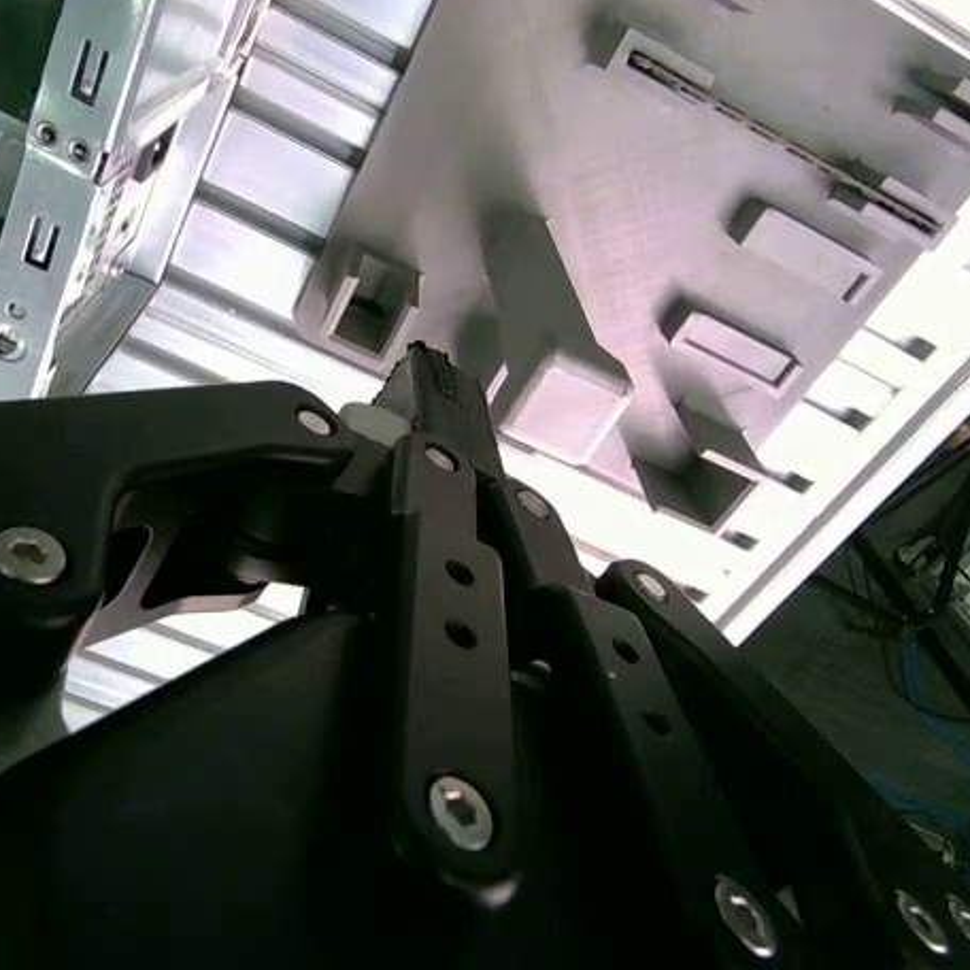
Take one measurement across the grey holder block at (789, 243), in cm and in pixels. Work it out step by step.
Actual size ~ 6.0 cm
Endpoints: (739, 216), (868, 287)
Size in pixels = sqrt((868 - 739)**2 + (287 - 216)**2) = 147 px
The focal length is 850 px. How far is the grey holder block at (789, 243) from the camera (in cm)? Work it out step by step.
Depth = focal length * actual size / size in pixels = 850 * 6.0 / 147 = 34.7 cm
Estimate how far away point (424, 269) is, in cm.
34.9
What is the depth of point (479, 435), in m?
0.144
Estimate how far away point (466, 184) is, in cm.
33.0
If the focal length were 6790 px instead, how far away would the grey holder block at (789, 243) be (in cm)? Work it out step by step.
Depth = focal length * actual size / size in pixels = 6790 * 6.0 / 147 = 277.1 cm
